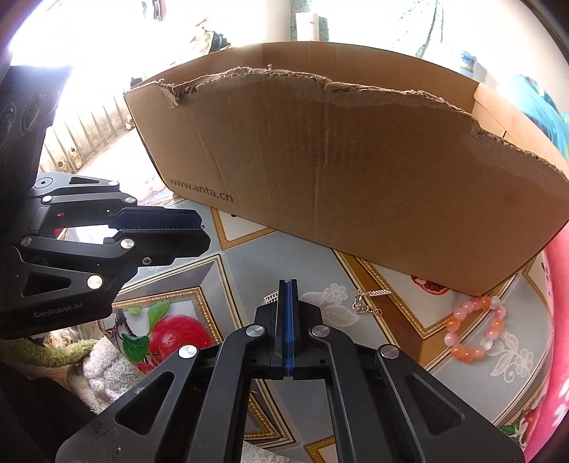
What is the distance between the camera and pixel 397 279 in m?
0.135

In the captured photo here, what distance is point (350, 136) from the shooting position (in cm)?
8.0

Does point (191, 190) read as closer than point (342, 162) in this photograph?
No

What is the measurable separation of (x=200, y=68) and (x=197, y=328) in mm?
240

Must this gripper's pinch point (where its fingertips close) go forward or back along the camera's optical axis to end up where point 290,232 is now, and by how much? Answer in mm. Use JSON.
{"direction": "forward", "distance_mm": 28}

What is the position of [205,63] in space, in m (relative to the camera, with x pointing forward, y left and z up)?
(0.168, 0.091, 0.181)

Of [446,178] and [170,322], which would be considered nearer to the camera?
[446,178]

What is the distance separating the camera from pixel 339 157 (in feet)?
0.298

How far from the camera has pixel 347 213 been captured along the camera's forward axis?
0.382 feet

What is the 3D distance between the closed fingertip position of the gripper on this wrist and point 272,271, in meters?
0.021

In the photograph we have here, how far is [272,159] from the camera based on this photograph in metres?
0.108

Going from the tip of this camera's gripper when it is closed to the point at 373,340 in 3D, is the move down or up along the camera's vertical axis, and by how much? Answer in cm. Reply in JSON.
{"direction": "down", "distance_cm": 2.7}

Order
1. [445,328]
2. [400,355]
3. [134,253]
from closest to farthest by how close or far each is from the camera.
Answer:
[400,355] → [134,253] → [445,328]

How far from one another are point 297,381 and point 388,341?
0.193ft

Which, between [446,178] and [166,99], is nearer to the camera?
[446,178]

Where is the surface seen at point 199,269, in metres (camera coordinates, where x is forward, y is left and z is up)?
(0.143, 0.064, -0.025)

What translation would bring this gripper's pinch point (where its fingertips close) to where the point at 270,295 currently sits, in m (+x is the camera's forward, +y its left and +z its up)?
(0.001, 0.013, -0.002)

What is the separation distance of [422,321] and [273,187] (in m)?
0.129

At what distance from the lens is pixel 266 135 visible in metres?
0.097

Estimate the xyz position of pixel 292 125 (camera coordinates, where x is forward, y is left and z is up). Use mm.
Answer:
(87, -1, 47)

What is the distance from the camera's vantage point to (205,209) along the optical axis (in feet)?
0.583

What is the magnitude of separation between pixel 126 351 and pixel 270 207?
0.148 meters

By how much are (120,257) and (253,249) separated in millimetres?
90

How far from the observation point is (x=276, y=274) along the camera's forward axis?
5.45 inches

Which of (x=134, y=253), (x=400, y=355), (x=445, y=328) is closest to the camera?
(x=400, y=355)

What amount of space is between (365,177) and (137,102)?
16.4 centimetres

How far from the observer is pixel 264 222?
160 mm
